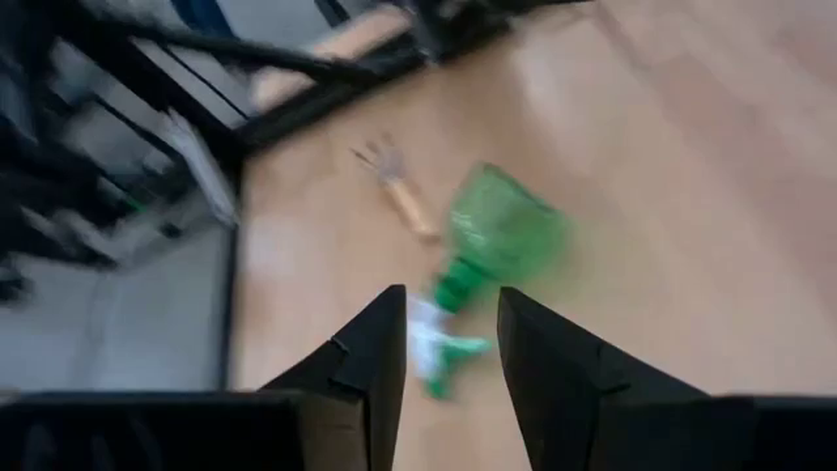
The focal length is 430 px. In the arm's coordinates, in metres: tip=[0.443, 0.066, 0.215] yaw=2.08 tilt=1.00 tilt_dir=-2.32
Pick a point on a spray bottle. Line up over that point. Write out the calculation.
Spray bottle: at (504, 236)
Going straight down, the gripper lands at: (581, 428)
Error right in the image ≈ -0.021 m
Error up in the image ≈ 0.122 m
Image right, in the arm's axes = (cos(yaw), sin(yaw)) = (cos(2.08), sin(2.08)) = (-0.487, 0.873)
Image up, in the arm's axes = (-sin(yaw), cos(yaw)) = (-0.873, -0.487)
Move = error right × image right + error up × image up = -0.021 × (-0.487, 0.873) + 0.122 × (-0.873, -0.487) = (-0.096, -0.078) m
New position = tip + move = (0.443, 0.066) + (-0.096, -0.078) = (0.347, -0.012) m
Distance to move = √((-0.096)² + (-0.078)²) = 0.124 m
Lined up before the move (within 0.02 m)? 0.124 ≥ 0.02, so no
